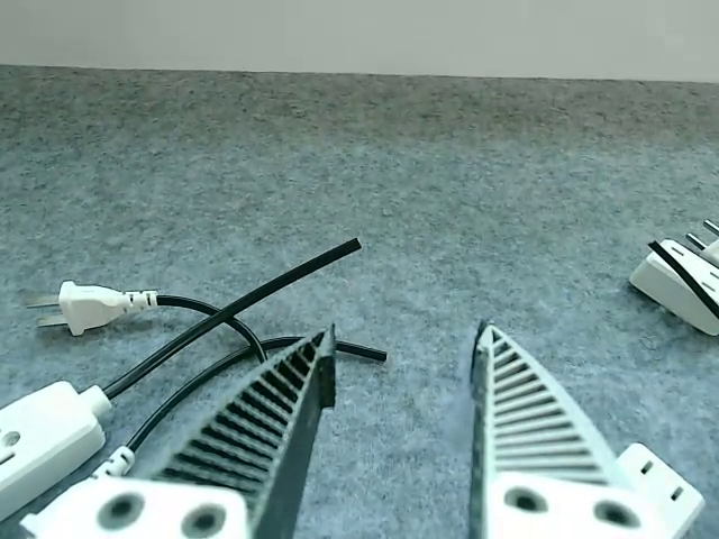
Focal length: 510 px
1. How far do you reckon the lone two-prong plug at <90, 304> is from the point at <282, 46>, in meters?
That's roughly 0.275 m.
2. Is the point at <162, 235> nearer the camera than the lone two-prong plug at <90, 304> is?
no
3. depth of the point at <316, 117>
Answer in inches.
Somewhere near 15.3 in.
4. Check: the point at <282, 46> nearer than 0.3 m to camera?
no
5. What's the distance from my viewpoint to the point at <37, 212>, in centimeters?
28.9 cm, roughly.
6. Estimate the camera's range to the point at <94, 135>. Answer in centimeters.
Looks like 34.8 cm.
